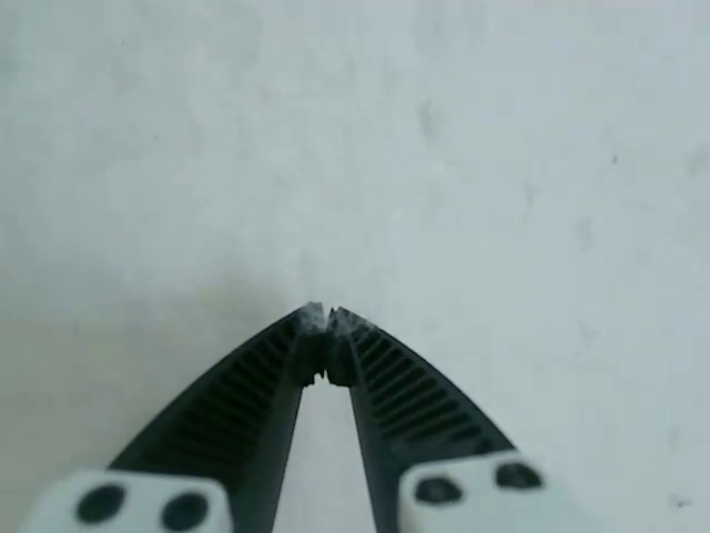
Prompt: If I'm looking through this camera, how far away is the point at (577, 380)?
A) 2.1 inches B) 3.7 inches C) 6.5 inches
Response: C

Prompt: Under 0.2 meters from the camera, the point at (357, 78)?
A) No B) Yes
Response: B

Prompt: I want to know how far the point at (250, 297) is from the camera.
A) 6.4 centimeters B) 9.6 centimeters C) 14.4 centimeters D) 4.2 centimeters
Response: C

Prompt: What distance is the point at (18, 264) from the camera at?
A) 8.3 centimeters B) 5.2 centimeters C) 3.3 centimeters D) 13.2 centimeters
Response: D

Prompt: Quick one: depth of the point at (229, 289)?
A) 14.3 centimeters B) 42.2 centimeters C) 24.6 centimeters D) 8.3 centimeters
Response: A

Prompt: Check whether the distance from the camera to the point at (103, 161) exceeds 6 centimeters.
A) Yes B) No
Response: A

